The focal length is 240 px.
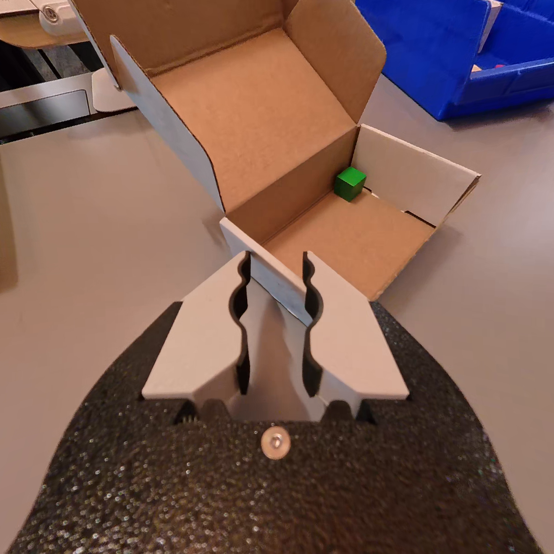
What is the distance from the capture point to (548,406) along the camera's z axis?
0.143 metres

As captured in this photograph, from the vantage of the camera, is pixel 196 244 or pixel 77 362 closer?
pixel 77 362

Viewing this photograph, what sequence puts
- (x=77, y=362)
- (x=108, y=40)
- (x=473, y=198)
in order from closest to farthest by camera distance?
(x=108, y=40)
(x=77, y=362)
(x=473, y=198)

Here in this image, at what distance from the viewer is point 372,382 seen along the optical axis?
2.59 inches

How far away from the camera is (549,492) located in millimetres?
123

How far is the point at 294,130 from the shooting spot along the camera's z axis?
0.188 m

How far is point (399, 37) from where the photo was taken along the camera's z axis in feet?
1.058

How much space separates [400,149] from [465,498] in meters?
0.219

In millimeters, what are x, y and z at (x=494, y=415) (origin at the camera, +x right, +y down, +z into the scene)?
(131, 83, 142)

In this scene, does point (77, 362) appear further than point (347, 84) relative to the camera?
No

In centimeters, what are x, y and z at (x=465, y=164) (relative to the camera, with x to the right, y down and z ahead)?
(20.5, -12.1, 26.0)

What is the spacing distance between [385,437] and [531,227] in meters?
0.273

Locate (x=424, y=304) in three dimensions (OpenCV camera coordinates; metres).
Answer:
(0.112, 0.021, 0.181)

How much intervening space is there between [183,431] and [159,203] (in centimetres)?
24.9

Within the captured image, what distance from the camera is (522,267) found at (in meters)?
0.193

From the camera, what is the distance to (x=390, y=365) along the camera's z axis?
0.070m

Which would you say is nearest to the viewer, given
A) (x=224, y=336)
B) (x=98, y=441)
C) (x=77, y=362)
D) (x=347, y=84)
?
(x=98, y=441)

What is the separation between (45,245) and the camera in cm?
22.5

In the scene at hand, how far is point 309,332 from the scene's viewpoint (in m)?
0.081

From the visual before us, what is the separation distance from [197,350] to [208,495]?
1.49 inches

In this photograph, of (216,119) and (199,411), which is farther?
(216,119)

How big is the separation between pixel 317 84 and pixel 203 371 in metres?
0.237

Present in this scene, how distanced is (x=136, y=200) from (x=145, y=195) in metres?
0.011
